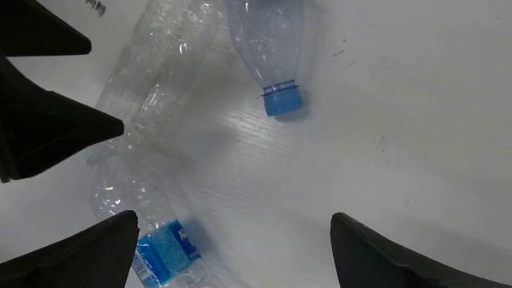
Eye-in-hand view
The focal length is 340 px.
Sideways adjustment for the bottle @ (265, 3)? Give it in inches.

0.9 inches to the right

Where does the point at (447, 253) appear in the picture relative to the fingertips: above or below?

below

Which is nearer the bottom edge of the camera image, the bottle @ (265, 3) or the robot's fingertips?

the robot's fingertips

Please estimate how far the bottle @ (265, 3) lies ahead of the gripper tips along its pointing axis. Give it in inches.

8.7 inches

